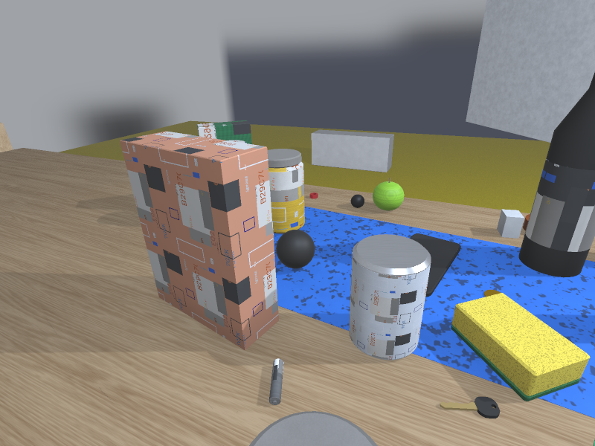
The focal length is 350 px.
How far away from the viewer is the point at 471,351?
360 millimetres

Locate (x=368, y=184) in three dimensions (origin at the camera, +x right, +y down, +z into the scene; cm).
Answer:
(59.1, -31.9, 288.4)

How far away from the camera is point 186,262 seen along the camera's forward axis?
1.239 feet

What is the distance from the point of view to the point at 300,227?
61.9 centimetres

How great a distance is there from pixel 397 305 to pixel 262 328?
0.504 feet

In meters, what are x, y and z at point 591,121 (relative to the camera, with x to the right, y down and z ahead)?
(0.338, -0.117, 0.399)

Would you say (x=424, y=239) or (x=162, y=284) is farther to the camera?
(x=424, y=239)

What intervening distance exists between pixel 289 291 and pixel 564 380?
295mm

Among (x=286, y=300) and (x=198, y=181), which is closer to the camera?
(x=198, y=181)

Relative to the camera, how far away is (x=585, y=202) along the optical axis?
1.395ft

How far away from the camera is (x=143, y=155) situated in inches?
13.80

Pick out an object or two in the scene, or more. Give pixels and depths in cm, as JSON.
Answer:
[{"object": "block", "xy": [510, 224], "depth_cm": 56.6}, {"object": "can", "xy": [387, 295], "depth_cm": 31.5}, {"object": "sponge", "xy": [518, 346], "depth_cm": 31.9}, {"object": "key", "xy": [477, 406], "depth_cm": 30.1}]

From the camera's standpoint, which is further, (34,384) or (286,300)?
(286,300)

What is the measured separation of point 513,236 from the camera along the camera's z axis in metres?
0.574

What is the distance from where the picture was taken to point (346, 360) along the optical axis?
0.355m

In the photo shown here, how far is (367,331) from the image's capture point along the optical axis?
1.127 feet

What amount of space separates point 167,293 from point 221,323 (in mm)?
100

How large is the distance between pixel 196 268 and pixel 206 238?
5.0 cm
